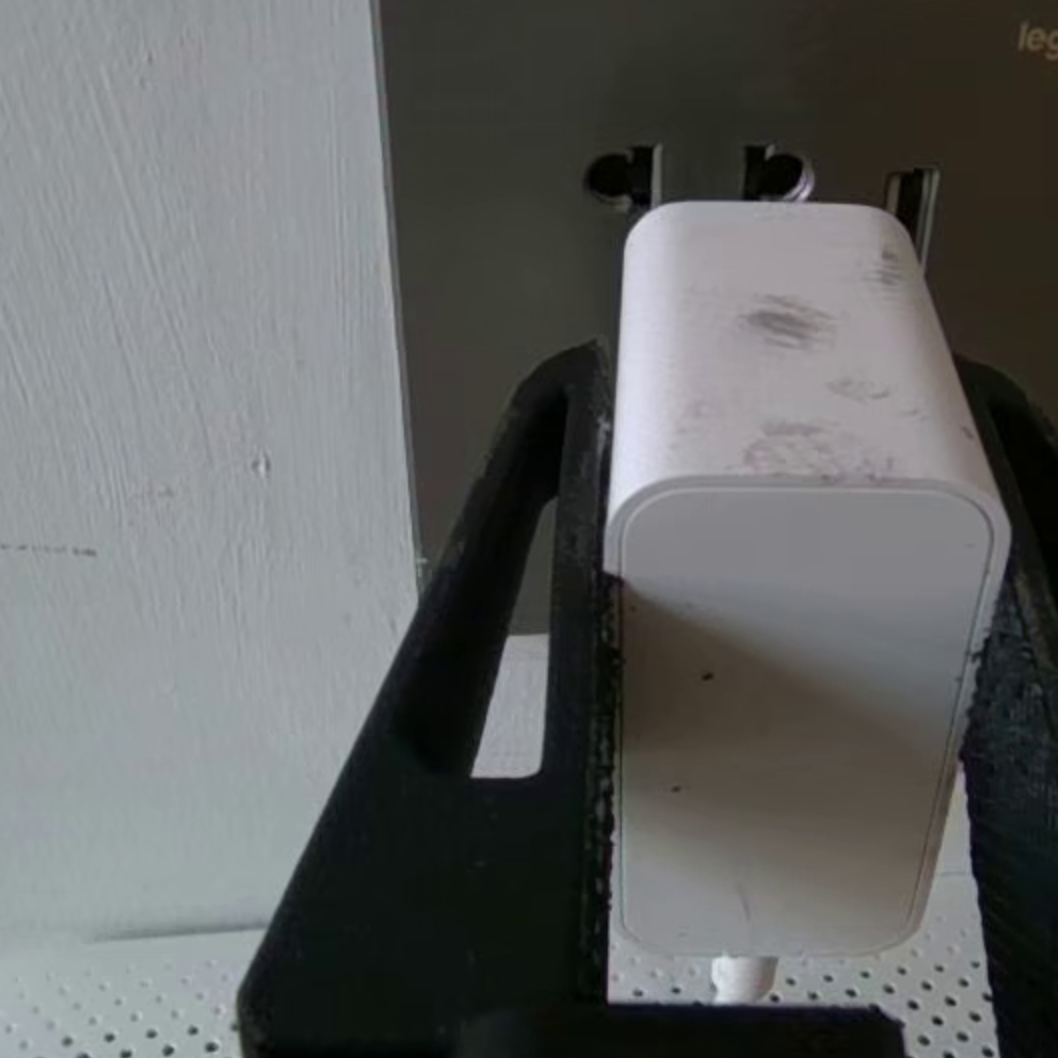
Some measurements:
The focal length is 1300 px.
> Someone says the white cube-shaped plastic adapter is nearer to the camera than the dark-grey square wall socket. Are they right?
Yes.
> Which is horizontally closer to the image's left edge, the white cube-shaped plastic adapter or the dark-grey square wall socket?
The dark-grey square wall socket.
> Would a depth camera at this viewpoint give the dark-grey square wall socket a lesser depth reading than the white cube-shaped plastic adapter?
No.
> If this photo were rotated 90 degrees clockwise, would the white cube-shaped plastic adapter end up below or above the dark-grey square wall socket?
Below.
